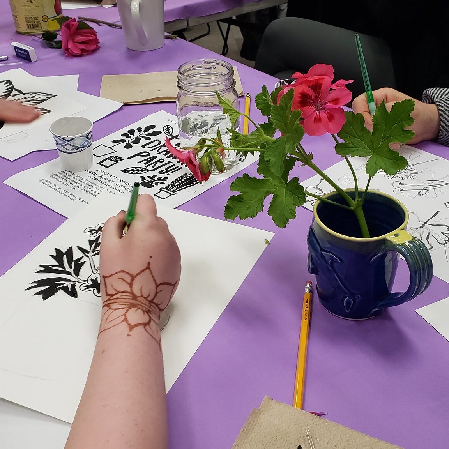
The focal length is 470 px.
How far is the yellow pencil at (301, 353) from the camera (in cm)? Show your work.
Edge pixels: (308, 280), (297, 408)
Real size parallel to the image plane ≈ 13.6 cm
Size in pixels = √((308 − 297)² + (408 − 280)²) = 128 px
Distance = focal length × real size ÷ size in pixels = 470 × 13.6 ÷ 128 = 49.9 cm
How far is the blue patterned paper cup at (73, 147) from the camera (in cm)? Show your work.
Edge pixels: (72, 116), (72, 172)
Real size parallel to the image plane ≈ 9.4 cm
Size in pixels = 172 − 116 = 56 px
Distance = focal length × real size ÷ size in pixels = 470 × 9.4 ÷ 56 = 78.9 cm
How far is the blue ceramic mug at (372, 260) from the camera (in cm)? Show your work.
Edge pixels: (369, 190), (369, 318)
Real size parallel to the image plane ≈ 13.8 cm
Size in pixels = 318 − 190 = 128 px
Distance = focal length × real size ÷ size in pixels = 470 × 13.8 ÷ 128 = 50.7 cm
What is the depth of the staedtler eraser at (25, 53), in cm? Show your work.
Edge pixels: (11, 42), (37, 60)
Real size parallel to the image plane ≈ 7.7 cm
Size in pixels = √((37 − 11)² + (60 − 42)²) = 32 px
Distance = focal length × real size ÷ size in pixels = 470 × 7.7 ÷ 32 = 113.1 cm
